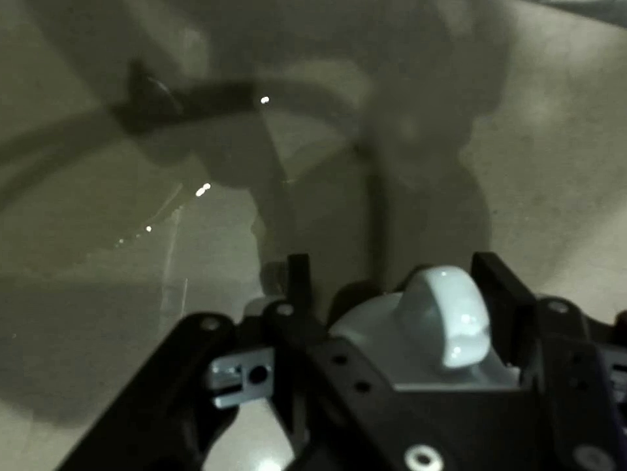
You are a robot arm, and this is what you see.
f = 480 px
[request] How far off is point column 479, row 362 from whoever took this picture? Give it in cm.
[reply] 14.1 centimetres
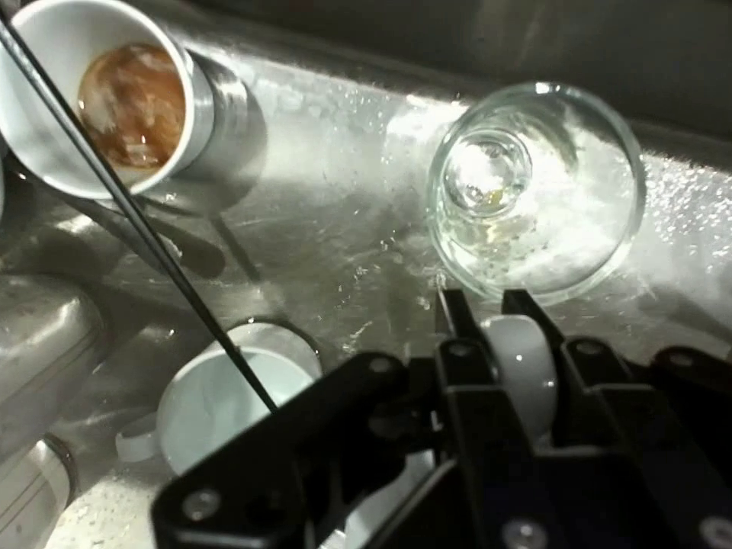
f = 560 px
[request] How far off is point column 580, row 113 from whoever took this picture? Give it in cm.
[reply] 21.4 centimetres
